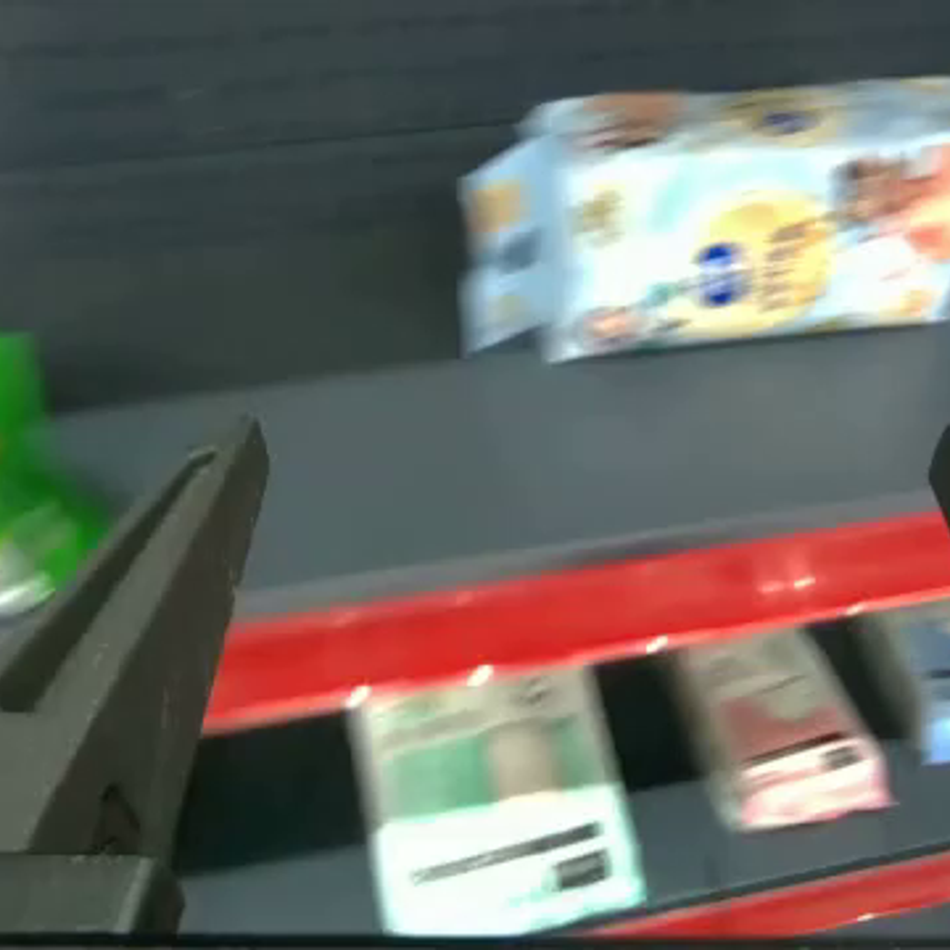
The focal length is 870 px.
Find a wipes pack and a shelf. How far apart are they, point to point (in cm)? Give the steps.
Wipes pack: pixel (753, 212), depth ≈ 38.1 cm
Shelf: pixel (489, 449), depth ≈ 40.8 cm
Offset across the image ≈ 15.6 cm
Depth offset = 40.8 − 38.1 = 2.7 cm
Straight-line distance = √(offset across the image² + depth offset²) = √(15.6² + 2.7²) = 15.8 cm
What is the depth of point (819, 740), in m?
0.68
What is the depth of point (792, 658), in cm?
73.5
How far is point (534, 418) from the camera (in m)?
0.42
